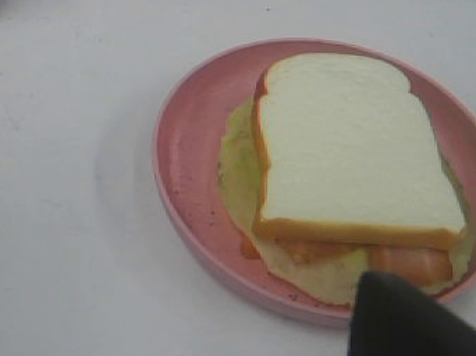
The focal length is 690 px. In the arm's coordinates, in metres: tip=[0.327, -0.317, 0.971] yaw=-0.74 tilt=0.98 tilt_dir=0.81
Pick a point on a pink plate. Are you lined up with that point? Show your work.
Pink plate: at (183, 171)
Spot straight below the gripper: below the image
Offset right in the image ≈ 0.036 m
Offset up in the image ≈ 0.190 m
Image right, in the arm's axes = (cos(yaw), sin(yaw)) = (cos(-0.74), sin(-0.74)) = (0.738, -0.674)
Image up, in the arm's axes = (-sin(yaw), cos(yaw)) = (0.674, 0.738)
Move = offset right × image right + offset up × image up = 0.036 × (0.738, -0.674) + 0.190 × (0.674, 0.738) = (0.155, 0.116) m
Target = tip + move = (0.327, -0.317) + (0.155, 0.116) = (0.482, -0.201) m
Distance to move = √(0.155² + 0.116²) = 0.194 m
Lined up (within 0.02 m)? 0.194 ≥ 0.02, so no
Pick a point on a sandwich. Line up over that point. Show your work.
Sandwich: at (344, 162)
Spot straight below the gripper: below the image
Offset right in the image ≈ 0.122 m
Offset up in the image ≈ 0.169 m
Image right, in the arm's axes = (cos(yaw), sin(yaw)) = (cos(-0.74), sin(-0.74)) = (0.738, -0.674)
Image up, in the arm's axes = (-sin(yaw), cos(yaw)) = (0.674, 0.738)
Move = offset right × image right + offset up × image up = 0.122 × (0.738, -0.674) + 0.169 × (0.674, 0.738) = (0.204, 0.042) m
Target = tip + move = (0.327, -0.317) + (0.204, 0.042) = (0.531, -0.275) m
Distance to move = √(0.204² + 0.042²) = 0.208 m
Lined up before the move (within 0.02 m)? 0.208 ≥ 0.02, so no
